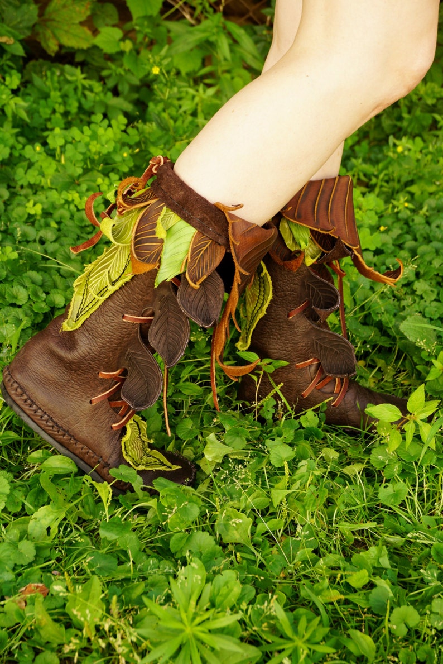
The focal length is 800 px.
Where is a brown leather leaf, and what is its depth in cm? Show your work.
Location: (168, 326)
Endpoints: (164, 281), (172, 366)
Span in the image = √((172 − 164)² + (366 − 281)²) = 85 px
Real span ≈ 9.6 cm
Depth = focal length × real span ÷ span in the image = 800 × 9.6 ÷ 85 = 90.4 cm
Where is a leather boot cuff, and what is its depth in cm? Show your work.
Location: (190, 205)
Endpoints: (157, 174), (229, 241)
Span in the image = √((229 − 157)² + (241 − 174)²) = 98 px
Real span ≈ 10.6 cm
Depth = focal length × real span ÷ span in the image = 800 × 10.6 ÷ 98 = 86.5 cm
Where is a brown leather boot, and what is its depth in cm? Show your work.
Location: (312, 308)
Endpoints: (312, 406), (318, 181)
Span in the image = √((318 − 312)² + (406 − 181)²) = 225 px
Real span ≈ 29.6 cm
Depth = focal length × real span ÷ span in the image = 800 × 29.6 ÷ 225 = 105.2 cm
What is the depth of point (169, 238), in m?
0.865
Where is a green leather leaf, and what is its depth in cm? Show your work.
Location: (255, 304)
Endpoints: (242, 350), (264, 263)
Span in the image = √((264 − 242)² + (350 − 263)²) = 90 px
Real span ≈ 11.6 cm
Depth = focal length × real span ÷ span in the image = 800 × 11.6 ÷ 90 = 103.1 cm
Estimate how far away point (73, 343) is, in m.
0.965
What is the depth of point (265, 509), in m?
0.977
